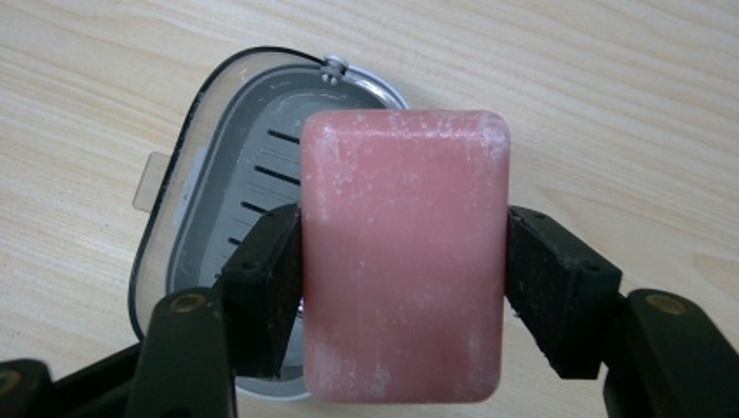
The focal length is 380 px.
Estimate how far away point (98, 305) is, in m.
0.189
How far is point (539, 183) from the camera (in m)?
0.192
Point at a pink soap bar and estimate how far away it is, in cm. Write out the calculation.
Location: (403, 202)
Opposite edges: (304, 256), (504, 256)
Size in pixels = 504 − 304 = 200 px
Actual size ≈ 4.4 cm
Distance = focal length × actual size / size in pixels = 380 × 4.4 / 200 = 8.4 cm
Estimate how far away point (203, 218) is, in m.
0.158
